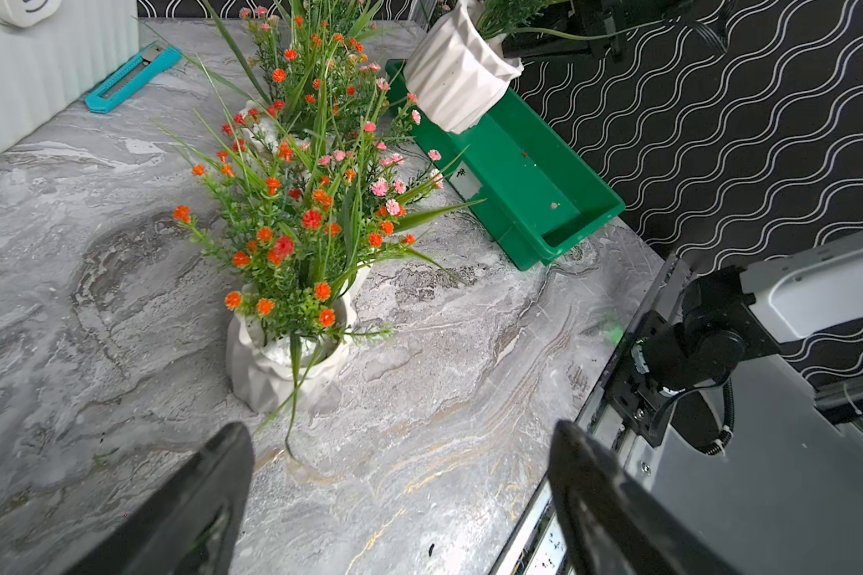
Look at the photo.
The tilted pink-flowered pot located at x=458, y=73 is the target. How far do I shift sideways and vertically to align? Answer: 1.9in right, 2.4in up.
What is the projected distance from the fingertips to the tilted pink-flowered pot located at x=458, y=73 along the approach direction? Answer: Approx. 11.1in.
